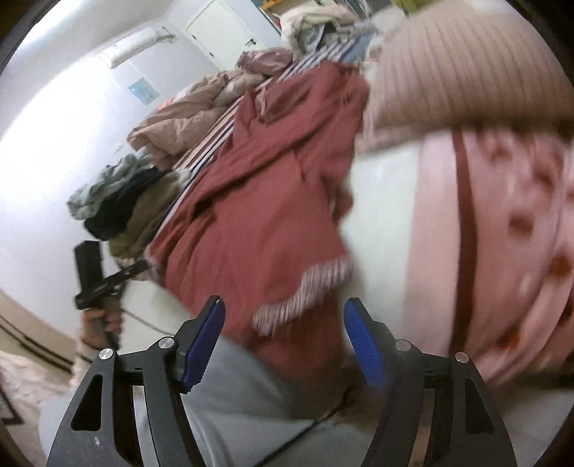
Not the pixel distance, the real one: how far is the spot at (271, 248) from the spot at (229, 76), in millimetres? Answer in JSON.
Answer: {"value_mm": 1358}
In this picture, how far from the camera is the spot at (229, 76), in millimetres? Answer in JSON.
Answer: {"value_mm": 1020}
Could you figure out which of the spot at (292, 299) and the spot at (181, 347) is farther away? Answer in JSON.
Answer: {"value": "spot at (292, 299)"}
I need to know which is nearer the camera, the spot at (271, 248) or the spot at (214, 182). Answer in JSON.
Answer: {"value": "spot at (271, 248)"}
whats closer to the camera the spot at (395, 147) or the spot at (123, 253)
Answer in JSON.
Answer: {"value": "spot at (395, 147)"}
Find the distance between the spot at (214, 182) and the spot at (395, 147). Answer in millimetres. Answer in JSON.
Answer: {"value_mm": 236}
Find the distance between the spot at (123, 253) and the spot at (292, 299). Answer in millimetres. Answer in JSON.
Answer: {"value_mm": 547}
